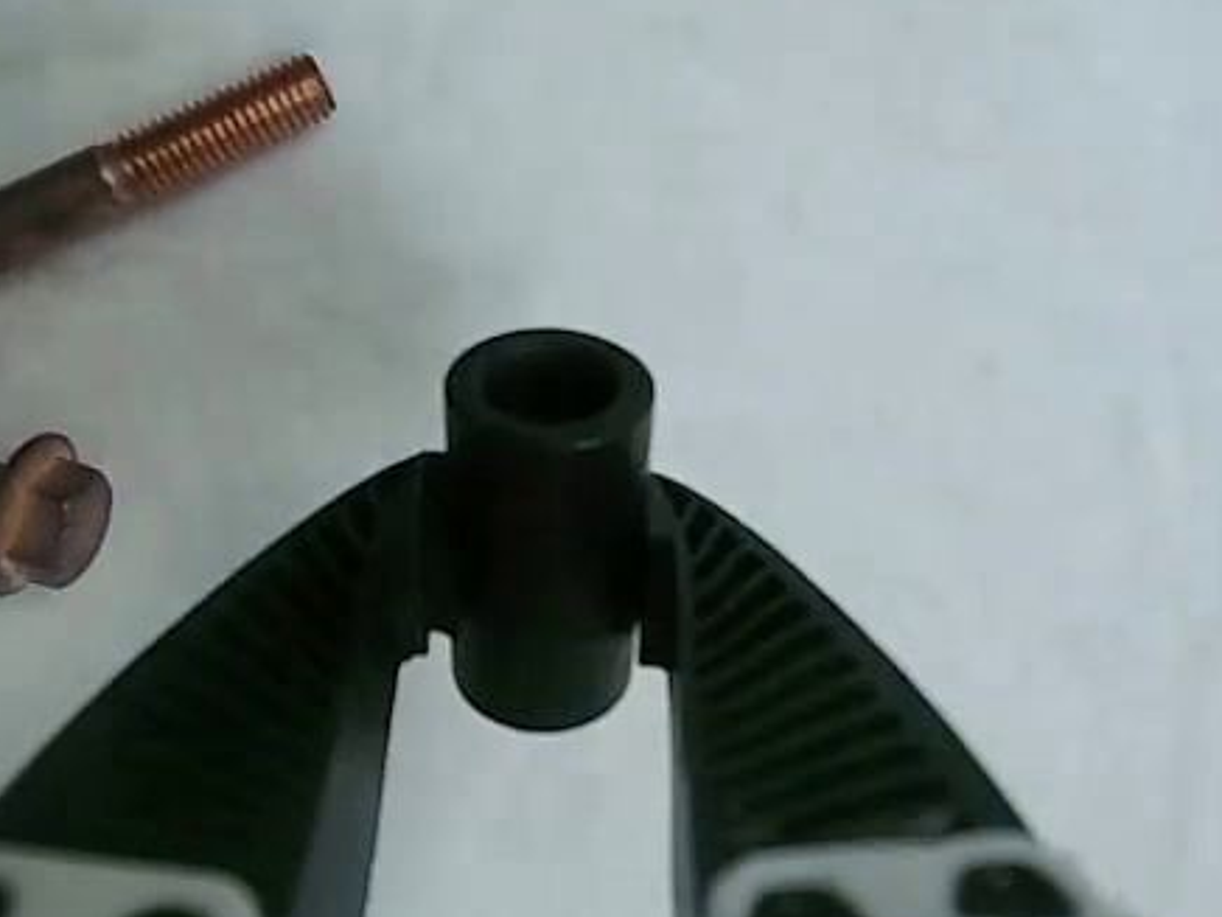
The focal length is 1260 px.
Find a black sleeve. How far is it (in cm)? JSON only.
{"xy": [553, 450], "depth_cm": 11.6}
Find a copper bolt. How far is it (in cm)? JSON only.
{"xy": [57, 200], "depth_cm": 15.9}
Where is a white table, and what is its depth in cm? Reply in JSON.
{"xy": [1010, 77], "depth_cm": 17.1}
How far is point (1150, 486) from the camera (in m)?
0.171
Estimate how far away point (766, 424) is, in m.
0.170
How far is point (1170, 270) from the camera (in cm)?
17.2
